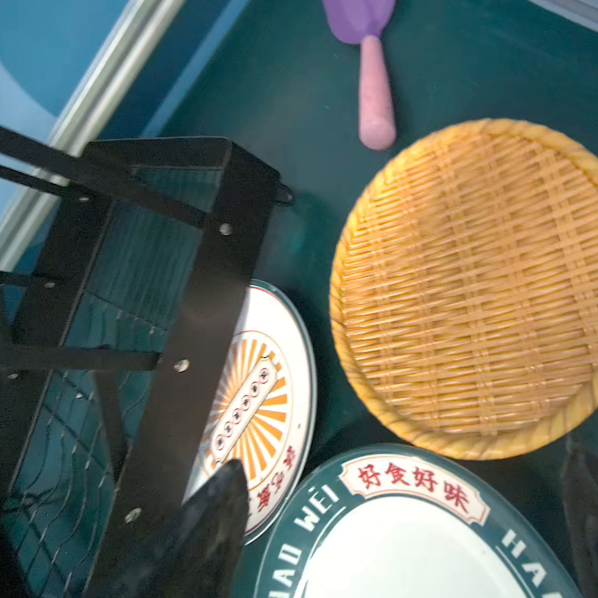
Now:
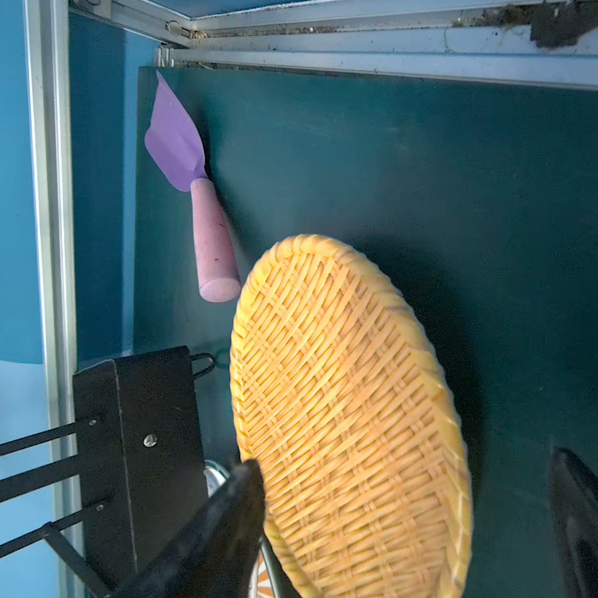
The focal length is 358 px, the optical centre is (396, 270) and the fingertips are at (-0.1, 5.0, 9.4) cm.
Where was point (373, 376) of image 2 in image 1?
[538, 254]
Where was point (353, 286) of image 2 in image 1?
[565, 178]
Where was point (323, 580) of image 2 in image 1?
[398, 400]
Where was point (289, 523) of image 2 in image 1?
[366, 350]
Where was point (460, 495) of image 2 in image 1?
out of view
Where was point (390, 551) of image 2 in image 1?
[498, 386]
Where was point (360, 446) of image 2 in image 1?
[488, 306]
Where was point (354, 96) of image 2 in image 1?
out of view
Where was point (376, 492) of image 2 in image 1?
[495, 343]
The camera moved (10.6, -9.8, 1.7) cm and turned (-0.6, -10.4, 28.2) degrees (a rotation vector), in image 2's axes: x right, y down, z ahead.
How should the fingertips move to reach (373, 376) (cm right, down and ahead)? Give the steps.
In image 1: (538, 254)
Lens distortion: small
Corrected for the turn = (538, 254) rotated by (0.6, 10.4, -28.2) degrees = (589, 161)
Shift in x = 589 - 373 = 216 px
Pixels from centre = 589 - 396 = 193 px
Depth = (focal length * move right - pixels from centre * move ahead) / shift = (358 * 10.6 - 193 * 1.7) / 216 = (3794.8 - 328.1) / 216 = 3466.7 / 216 = 16.0 cm
Right of the camera: about -1.0 cm
Down from the camera: about 4.4 cm
Offset = (right, down, depth) - fingertips = (-1.0, 4.4, 16.0) - (-0.1, 5.0, 9.4) = (-0.9, -0.6, 6.6) cm
Between the fingers? no
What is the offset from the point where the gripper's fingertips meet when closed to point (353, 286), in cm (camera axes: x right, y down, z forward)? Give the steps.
In image 1: (565, 178)
Lens distortion: small
Corrected for the turn = (565, 178) rotated by (0.6, 10.4, -28.2) degrees = (576, 73)
Shift in x = 576 - 353 = 223 px
Pixels from centre = 576 - 396 = 180 px
Depth = (focal length * move right - pixels from centre * move ahead) / shift = (358 * 10.6 - 180 * 1.7) / 223 = (3794.8 - 306) / 223 = 3488.8 / 223 = 15.6 cm
Right of the camera = (x - centre x) * depth / focal length = (353 - 396) * 15.6 / 358 = -1.9 cm
Down from the camera = (y - centre y) * depth / focal length = (286 - 270) * 15.6 / 358 = 0.7 cm
Offset = (right, down, depth) - fingertips = (-1.9, 0.7, 15.6) - (-0.1, 5.0, 9.4) = (-1.8, -4.3, 6.2) cm
Between the fingers? no
